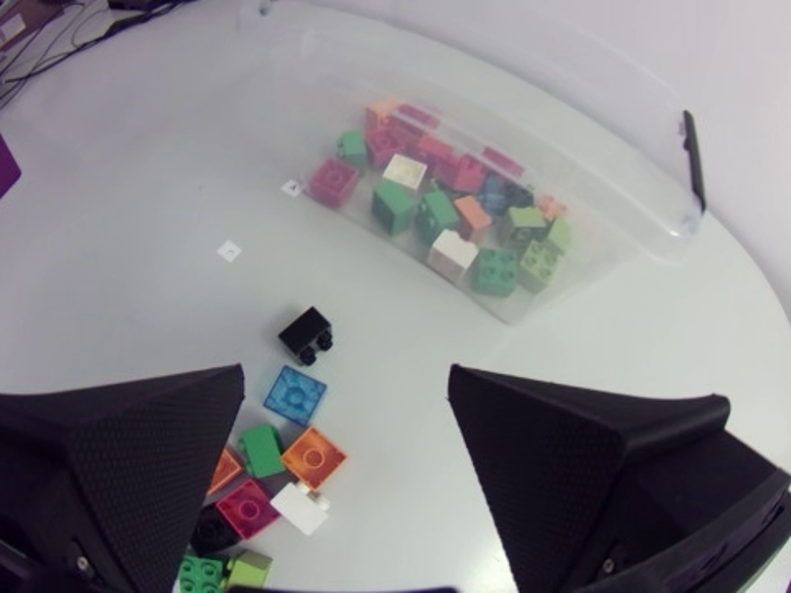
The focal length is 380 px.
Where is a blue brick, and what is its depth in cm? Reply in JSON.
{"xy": [294, 397], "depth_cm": 23.3}
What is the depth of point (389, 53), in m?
0.315
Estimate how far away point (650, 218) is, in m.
0.114
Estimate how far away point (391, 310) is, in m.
0.286
